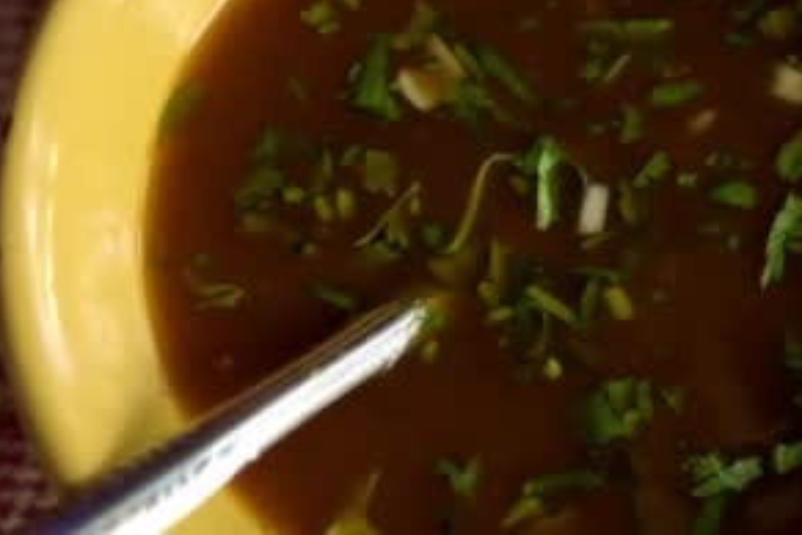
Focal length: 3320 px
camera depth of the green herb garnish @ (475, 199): 15.5 in
